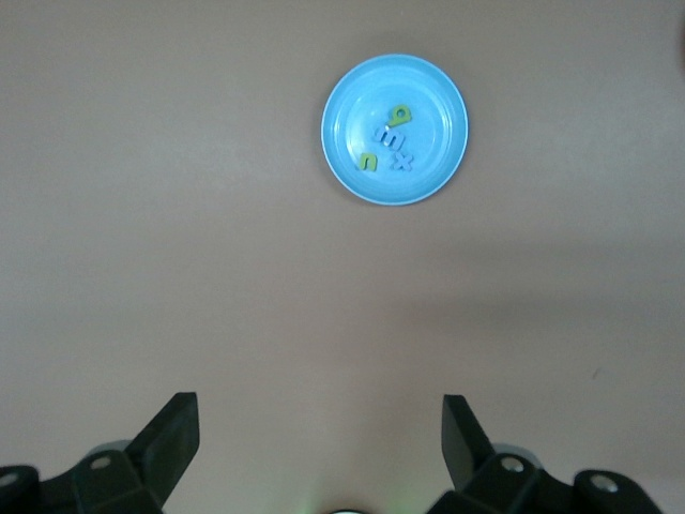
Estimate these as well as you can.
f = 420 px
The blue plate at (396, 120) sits 57.7 centimetres from the camera.
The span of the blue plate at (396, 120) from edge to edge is 19.9 centimetres.
